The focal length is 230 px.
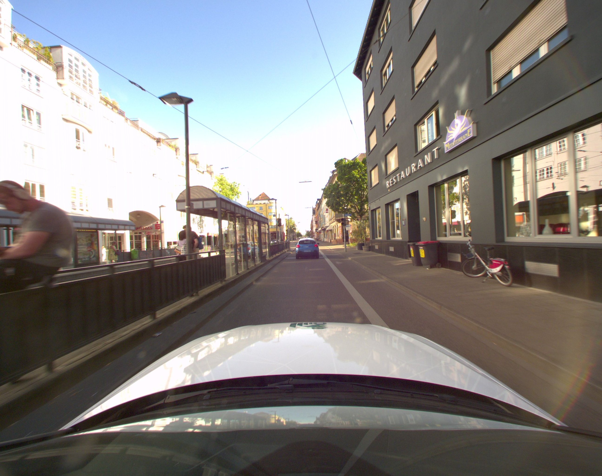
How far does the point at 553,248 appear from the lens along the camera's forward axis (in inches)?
189

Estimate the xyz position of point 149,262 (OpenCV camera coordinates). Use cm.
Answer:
(-246, 39, 356)

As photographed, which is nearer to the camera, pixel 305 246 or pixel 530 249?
pixel 530 249

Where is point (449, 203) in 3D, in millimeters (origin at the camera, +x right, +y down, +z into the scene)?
(6566, -1486, 10215)

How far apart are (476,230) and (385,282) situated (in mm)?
3216

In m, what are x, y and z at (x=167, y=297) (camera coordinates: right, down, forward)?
(-2.46, 1.08, 4.03)

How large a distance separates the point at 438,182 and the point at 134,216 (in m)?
36.8

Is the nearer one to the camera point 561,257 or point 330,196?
point 561,257

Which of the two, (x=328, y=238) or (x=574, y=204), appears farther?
(x=328, y=238)

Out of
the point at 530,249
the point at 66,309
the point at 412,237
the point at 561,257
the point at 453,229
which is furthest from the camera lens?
the point at 412,237

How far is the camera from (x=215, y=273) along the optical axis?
606 cm

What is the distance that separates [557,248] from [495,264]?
1.19 metres

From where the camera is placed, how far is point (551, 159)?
716cm

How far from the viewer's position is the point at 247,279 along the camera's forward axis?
7883mm

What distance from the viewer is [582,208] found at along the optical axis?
15.8ft

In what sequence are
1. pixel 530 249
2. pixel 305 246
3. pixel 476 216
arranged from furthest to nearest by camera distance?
1. pixel 305 246
2. pixel 476 216
3. pixel 530 249

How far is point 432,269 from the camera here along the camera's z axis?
8.50m

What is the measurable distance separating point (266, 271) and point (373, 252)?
9917 mm

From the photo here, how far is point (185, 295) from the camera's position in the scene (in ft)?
15.0

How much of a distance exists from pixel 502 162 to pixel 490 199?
1.04 metres

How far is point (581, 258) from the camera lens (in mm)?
4343

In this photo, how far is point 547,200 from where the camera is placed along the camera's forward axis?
933 centimetres

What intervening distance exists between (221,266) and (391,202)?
11655 mm
